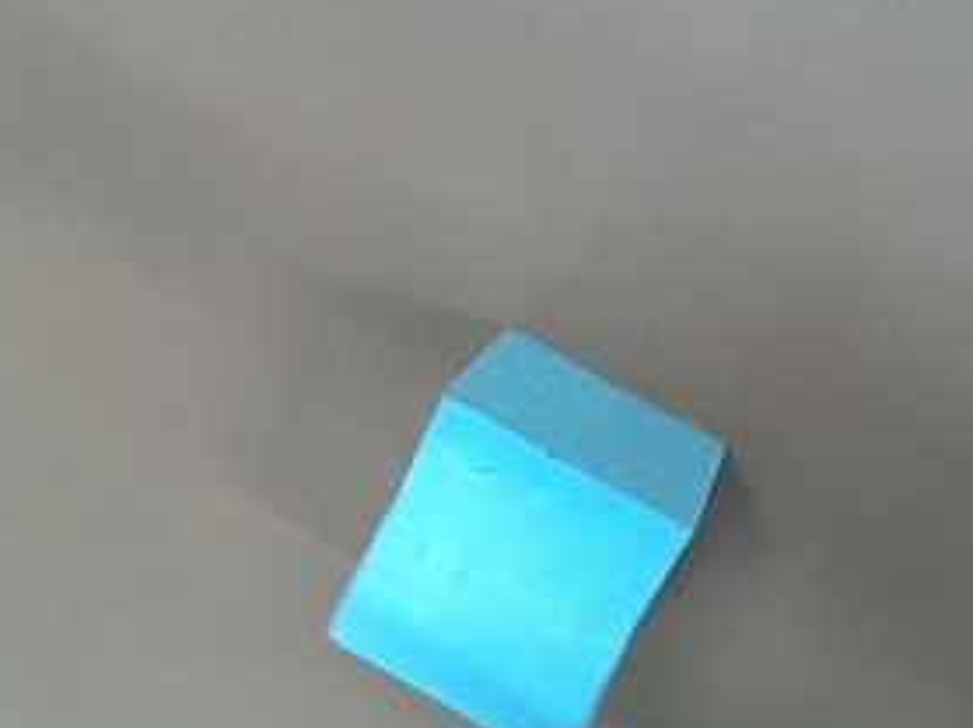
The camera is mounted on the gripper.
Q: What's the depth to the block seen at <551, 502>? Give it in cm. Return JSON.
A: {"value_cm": 27.3}
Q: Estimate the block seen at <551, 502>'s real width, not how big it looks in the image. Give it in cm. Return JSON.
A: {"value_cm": 5.5}
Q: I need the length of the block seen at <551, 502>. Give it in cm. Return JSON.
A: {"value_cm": 8.1}
